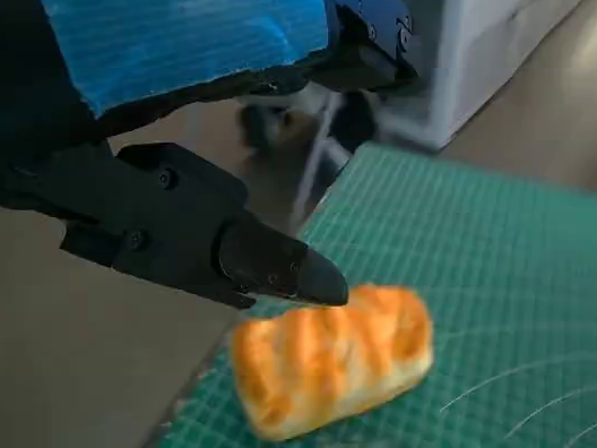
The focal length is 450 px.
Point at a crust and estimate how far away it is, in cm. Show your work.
Position in the image: (330, 358)
Endpoints: (237, 388), (432, 330)
Size in pixels = √((432 − 237)² + (388 − 330)²) = 203 px
True size ≈ 9.9 cm
Depth = focal length × true size ÷ size in pixels = 450 × 9.9 ÷ 203 = 21.9 cm
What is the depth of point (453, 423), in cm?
24.0
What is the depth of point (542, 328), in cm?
28.5
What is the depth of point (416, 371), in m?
0.217
